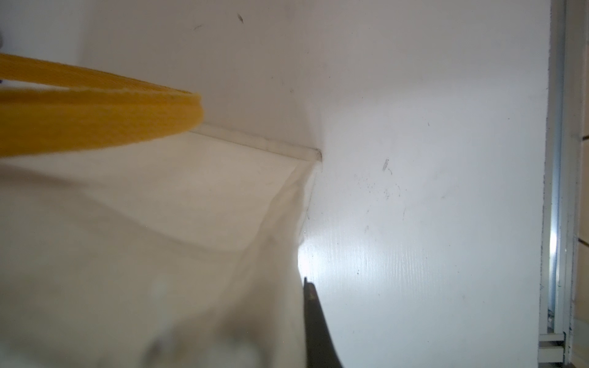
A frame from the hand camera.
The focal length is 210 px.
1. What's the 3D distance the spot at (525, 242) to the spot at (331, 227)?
approximately 23.1 cm
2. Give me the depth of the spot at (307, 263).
approximately 26.4 cm
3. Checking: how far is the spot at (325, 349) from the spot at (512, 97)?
approximately 31.5 cm
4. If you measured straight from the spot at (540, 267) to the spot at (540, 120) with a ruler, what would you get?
approximately 16.2 cm
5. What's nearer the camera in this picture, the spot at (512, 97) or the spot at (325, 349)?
the spot at (325, 349)
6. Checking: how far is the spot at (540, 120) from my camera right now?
approximately 22.9 cm
